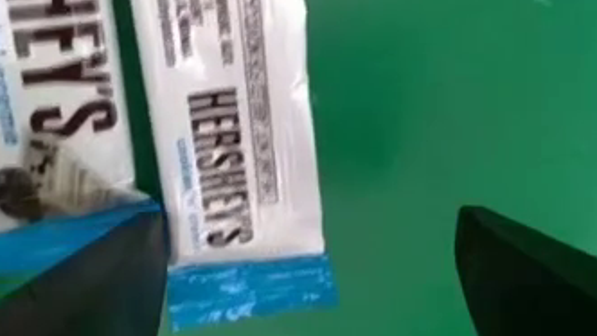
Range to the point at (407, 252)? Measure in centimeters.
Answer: 13.7 cm
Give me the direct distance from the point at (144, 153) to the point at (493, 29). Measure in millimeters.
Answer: 75 mm
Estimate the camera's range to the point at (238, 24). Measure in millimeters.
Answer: 100 mm
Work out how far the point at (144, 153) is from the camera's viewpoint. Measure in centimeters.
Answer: 10.7 cm
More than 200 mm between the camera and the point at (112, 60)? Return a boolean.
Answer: false
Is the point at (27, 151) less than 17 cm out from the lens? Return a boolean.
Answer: true
